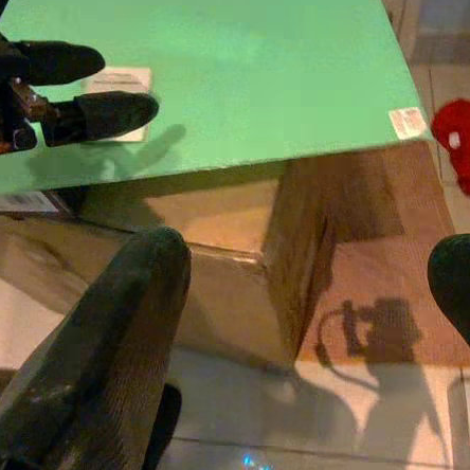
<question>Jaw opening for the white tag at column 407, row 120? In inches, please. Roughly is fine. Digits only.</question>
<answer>1</answer>
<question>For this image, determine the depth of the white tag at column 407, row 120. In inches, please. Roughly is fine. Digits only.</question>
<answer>12</answer>
